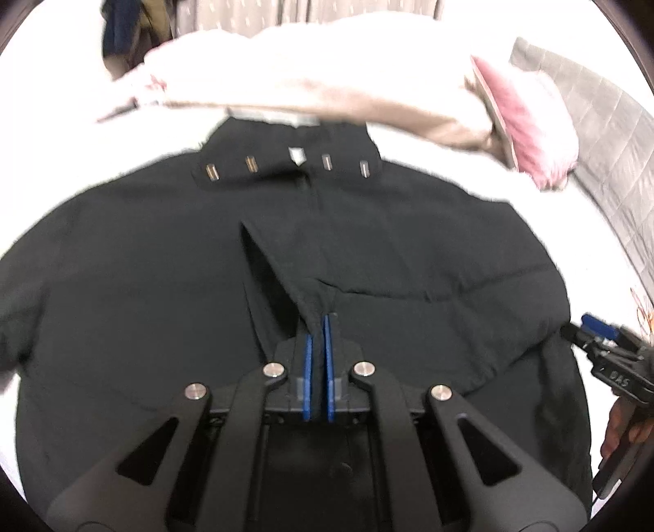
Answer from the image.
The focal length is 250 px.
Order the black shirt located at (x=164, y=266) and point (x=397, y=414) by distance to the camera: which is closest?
It looks like point (x=397, y=414) is nearer.
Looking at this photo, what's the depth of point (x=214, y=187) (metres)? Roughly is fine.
Roughly 0.25 m.
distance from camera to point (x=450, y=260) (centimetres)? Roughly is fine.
The depth is 21 cm.
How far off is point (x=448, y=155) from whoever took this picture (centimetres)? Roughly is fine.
About 44 cm.
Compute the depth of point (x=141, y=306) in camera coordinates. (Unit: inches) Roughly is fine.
Approximately 6 in.
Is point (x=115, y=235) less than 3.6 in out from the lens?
no
